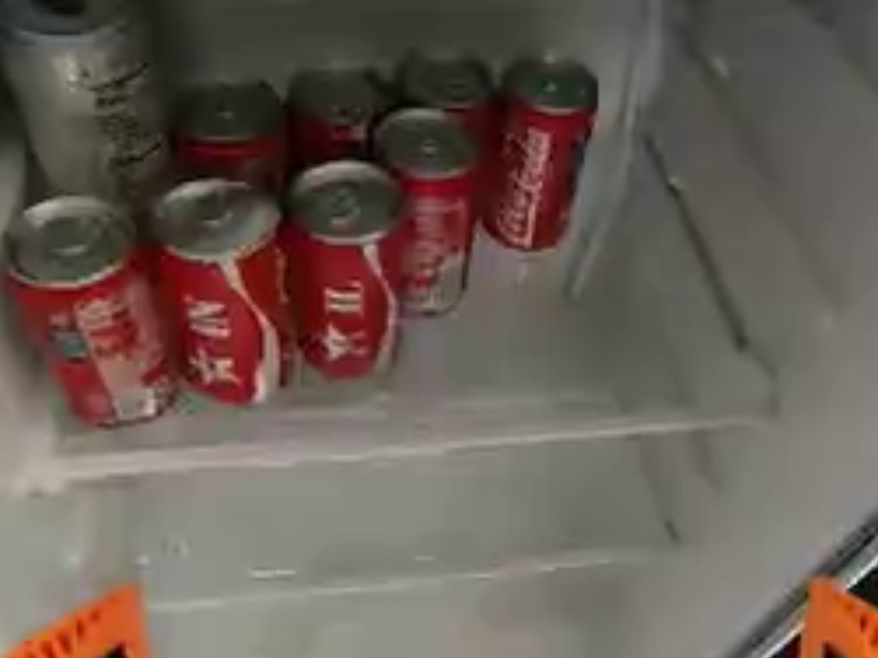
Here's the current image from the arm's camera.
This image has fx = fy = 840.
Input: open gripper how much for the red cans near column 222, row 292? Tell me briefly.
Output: The true width of the red cans near column 222, row 292 is 0.05 m.
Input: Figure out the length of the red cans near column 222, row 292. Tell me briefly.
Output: In real life, the red cans near column 222, row 292 is about 0.11 m long.
